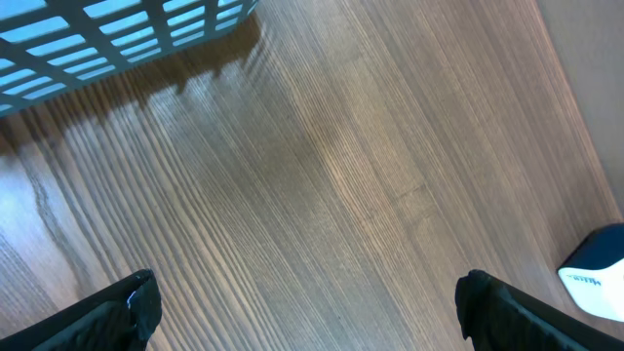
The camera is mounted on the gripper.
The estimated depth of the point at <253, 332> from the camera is 31.7 centimetres.
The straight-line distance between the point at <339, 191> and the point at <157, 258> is 19.2 centimetres.
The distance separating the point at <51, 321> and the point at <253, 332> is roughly 28.4 centimetres.
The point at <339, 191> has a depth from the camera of 34.8 centimetres.
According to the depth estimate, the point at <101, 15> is 16.2 centimetres from the camera.
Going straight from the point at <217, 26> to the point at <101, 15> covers 11.5 centimetres.
